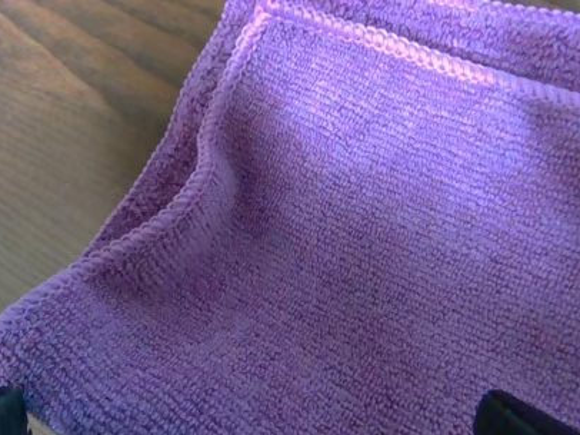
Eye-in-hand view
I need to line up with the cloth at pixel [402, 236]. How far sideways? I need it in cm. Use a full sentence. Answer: To line the gripper up with the cloth at pixel [402, 236], it needs to move 4.6 cm right.
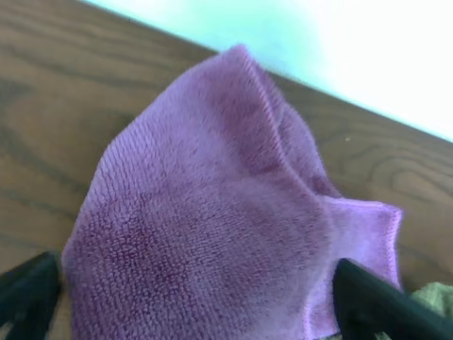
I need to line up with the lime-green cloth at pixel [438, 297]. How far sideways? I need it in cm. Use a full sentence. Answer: To line the gripper up with the lime-green cloth at pixel [438, 297], it needs to move 15.7 cm right.
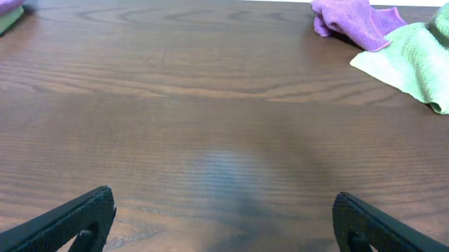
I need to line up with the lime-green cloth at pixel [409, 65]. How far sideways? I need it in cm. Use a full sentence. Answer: To line the gripper up with the lime-green cloth at pixel [409, 65], it needs to move 29.6 cm right.
